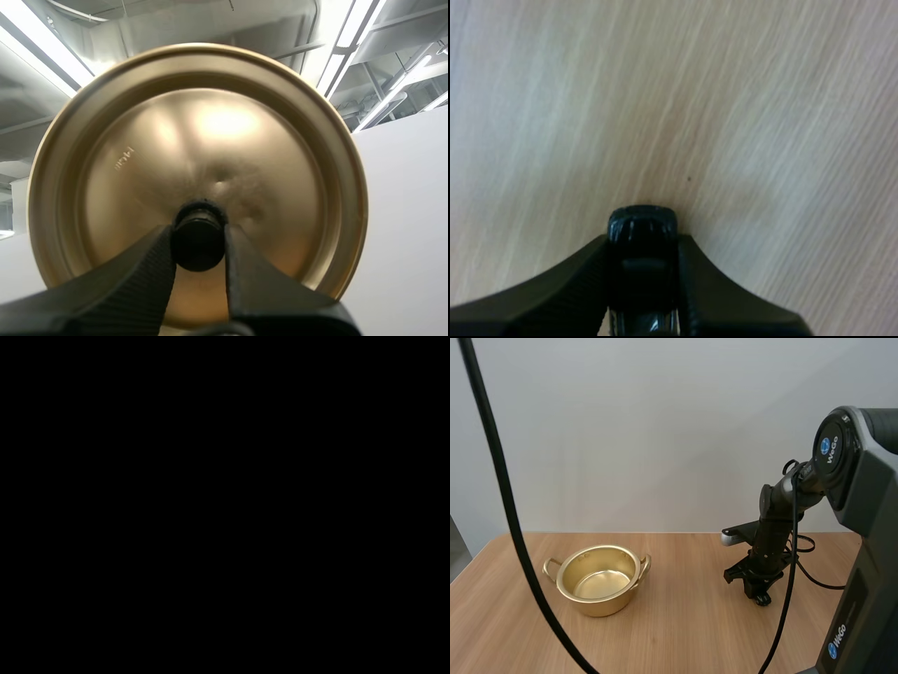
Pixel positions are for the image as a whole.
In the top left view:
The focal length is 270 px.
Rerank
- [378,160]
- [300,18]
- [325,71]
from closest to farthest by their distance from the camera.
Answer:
[378,160] < [300,18] < [325,71]

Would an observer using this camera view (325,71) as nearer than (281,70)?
No

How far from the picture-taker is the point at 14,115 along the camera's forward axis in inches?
89.80

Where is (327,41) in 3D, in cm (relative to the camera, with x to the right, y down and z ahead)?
(82.0, -104.4, 224.1)

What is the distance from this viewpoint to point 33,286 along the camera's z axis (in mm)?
469

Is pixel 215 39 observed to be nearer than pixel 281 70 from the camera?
No

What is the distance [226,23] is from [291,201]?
2.055 metres

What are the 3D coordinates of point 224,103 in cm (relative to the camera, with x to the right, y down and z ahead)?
(-0.3, -3.7, 15.7)

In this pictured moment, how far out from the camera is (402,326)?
1.192ft

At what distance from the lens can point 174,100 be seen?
15.6cm

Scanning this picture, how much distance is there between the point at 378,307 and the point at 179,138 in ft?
1.245

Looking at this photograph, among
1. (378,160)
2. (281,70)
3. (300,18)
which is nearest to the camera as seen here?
(281,70)

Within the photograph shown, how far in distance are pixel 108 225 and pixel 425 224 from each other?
0.426 m

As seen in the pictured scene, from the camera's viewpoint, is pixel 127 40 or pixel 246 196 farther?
pixel 127 40

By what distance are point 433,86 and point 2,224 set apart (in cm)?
806.5

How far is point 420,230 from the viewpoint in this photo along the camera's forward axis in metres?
0.387

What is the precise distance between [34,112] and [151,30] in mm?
1256

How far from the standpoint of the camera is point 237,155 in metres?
0.157

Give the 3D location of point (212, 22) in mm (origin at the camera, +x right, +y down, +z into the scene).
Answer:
(-113, -1033, 1930)

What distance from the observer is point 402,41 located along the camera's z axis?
2.451 m

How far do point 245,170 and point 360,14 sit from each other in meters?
2.131

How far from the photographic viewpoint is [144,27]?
206.6cm

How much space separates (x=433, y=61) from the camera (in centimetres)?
322.0
